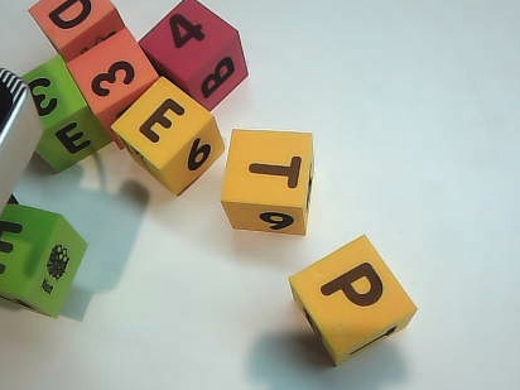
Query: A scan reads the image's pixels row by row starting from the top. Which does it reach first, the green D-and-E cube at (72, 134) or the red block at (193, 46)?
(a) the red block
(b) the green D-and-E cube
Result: (a) the red block
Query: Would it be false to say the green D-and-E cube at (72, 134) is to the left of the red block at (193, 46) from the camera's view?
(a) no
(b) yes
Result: (a) no
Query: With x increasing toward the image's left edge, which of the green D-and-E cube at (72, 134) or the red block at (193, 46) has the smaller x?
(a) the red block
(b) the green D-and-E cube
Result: (a) the red block
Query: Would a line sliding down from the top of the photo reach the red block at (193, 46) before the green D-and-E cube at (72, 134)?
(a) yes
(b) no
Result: (a) yes
